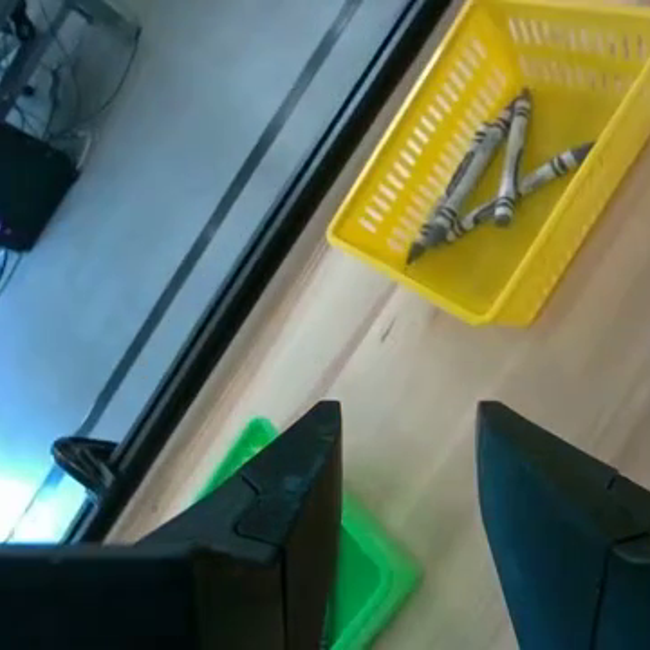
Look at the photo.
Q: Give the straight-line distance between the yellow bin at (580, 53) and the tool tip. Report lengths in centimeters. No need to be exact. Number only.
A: 25
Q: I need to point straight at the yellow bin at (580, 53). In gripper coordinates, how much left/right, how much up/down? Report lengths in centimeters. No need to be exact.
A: right by 10, up by 9
